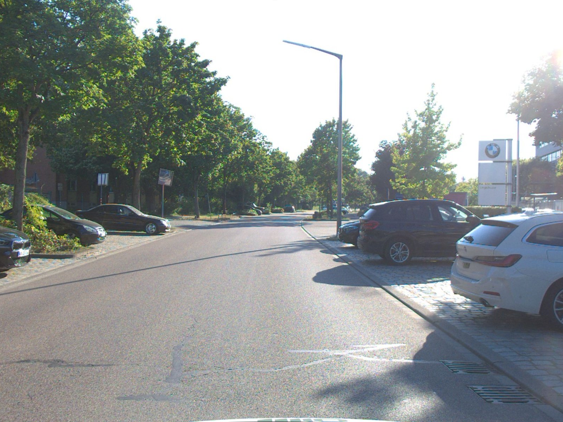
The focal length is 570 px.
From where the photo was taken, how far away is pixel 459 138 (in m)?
40.6

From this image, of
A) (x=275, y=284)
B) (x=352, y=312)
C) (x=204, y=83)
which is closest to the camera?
(x=352, y=312)

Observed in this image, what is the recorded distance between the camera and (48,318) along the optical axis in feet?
26.5

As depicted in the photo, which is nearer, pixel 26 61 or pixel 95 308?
pixel 95 308

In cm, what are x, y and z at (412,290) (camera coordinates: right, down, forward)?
(238, 138, 1040)

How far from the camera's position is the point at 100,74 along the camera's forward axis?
58.3 ft

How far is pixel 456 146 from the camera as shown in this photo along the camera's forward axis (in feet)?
132

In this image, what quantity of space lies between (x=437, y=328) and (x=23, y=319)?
18.6 feet

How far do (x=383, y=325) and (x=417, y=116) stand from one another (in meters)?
35.1

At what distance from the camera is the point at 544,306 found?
281 inches

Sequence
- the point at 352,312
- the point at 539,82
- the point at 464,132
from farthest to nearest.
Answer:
the point at 464,132, the point at 539,82, the point at 352,312

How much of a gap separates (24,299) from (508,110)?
56.5 feet

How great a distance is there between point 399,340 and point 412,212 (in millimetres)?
8705

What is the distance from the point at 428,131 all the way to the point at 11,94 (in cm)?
2932

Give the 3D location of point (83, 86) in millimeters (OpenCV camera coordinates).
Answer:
(-6730, -4035, 19155)

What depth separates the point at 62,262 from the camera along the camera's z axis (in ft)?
51.0

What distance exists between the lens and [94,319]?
26.0 ft

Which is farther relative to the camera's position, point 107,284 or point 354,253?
point 354,253

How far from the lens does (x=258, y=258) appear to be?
53.4 ft

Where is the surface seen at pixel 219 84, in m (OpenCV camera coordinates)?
(-3.67, -7.10, 33.36)

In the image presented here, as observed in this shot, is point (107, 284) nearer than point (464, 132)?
Yes

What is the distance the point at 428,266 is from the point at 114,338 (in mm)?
9400

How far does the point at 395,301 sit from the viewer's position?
9.34m
